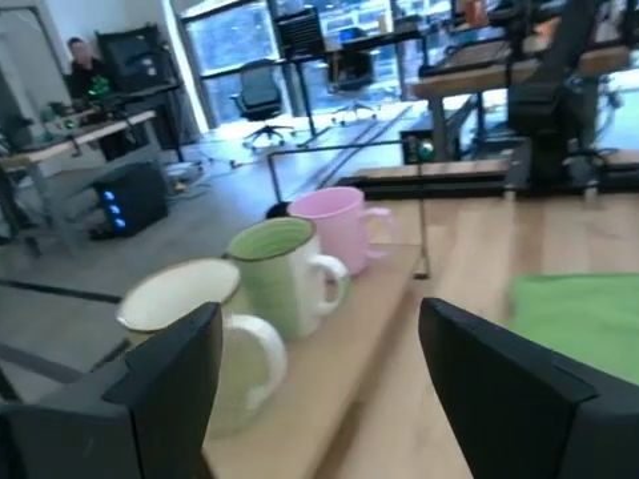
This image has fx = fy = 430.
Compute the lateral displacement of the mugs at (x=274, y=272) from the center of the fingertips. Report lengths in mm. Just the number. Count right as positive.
-14
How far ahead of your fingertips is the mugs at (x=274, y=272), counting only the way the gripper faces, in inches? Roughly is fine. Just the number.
10
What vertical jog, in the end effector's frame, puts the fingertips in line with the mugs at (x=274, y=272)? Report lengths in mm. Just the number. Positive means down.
99
